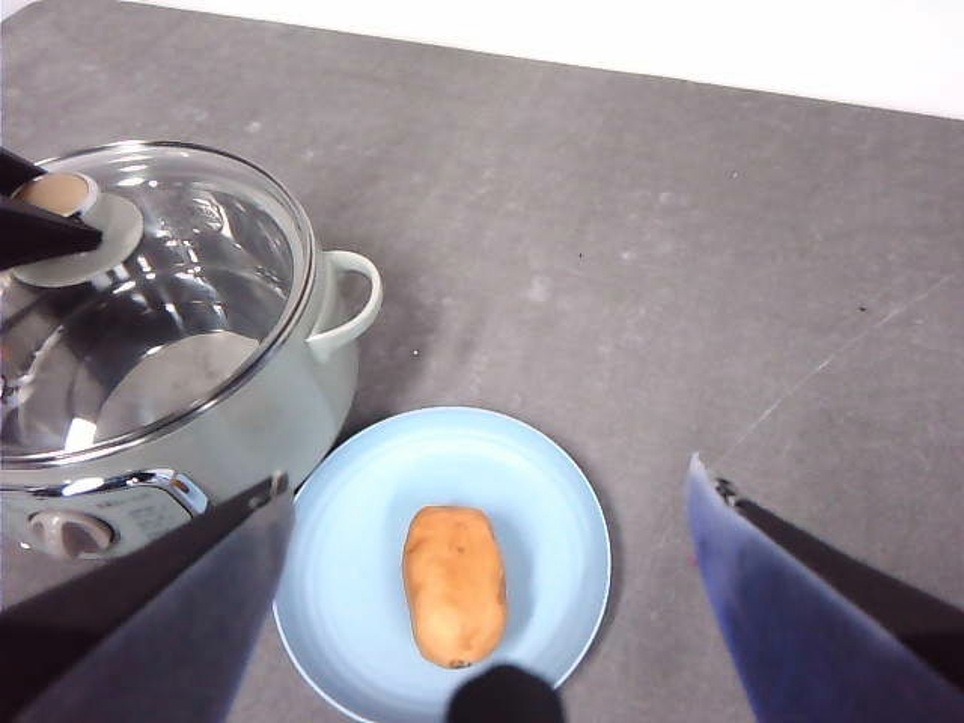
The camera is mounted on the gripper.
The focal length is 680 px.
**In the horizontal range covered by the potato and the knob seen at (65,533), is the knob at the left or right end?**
Left.

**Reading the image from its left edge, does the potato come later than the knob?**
Yes.

